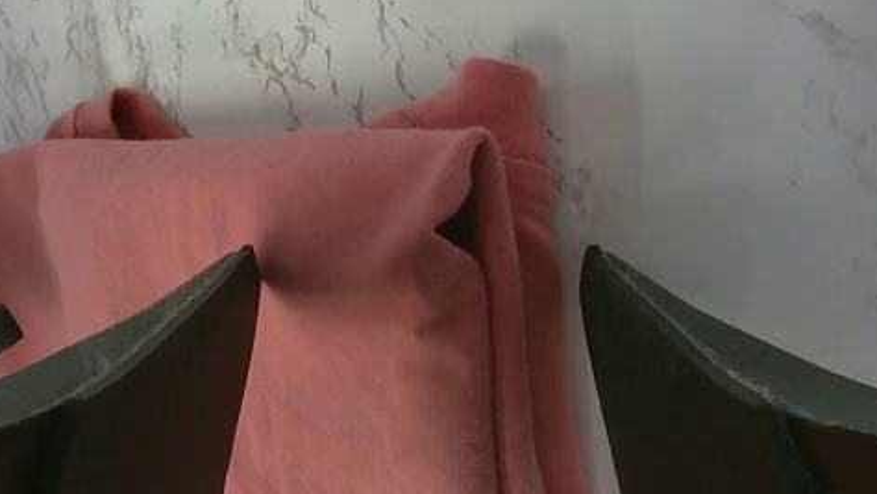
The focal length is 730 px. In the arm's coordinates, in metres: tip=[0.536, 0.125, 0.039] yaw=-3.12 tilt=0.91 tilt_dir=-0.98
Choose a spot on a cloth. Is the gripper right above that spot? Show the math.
Cloth: at (407, 478)
Going straight down, the gripper lands at: (418, 271)
Offset right in the image ~ 0.006 m
Offset up in the image ~ -0.039 m
Image right, in the arm's axes = (cos(yaw), sin(yaw)) = (cos(-3.12), sin(-3.12)) = (-1.000, -0.022)
Image up, in the arm's axes = (-sin(yaw), cos(yaw)) = (0.022, -1.000)
Move = offset right * image right + offset up * image up = 0.006 * (-1.000, -0.022) + (-0.039) * (0.022, -1.000) = (-0.007, 0.039) m
New position = tip + move = (0.536, 0.125) + (-0.007, 0.039) = (0.529, 0.164) m
Length of the move = sqrt((-0.007)**2 + 0.039**2) = 0.040 m
Lined up (within 0.02 m)? 0.040 >= 0.02, so no
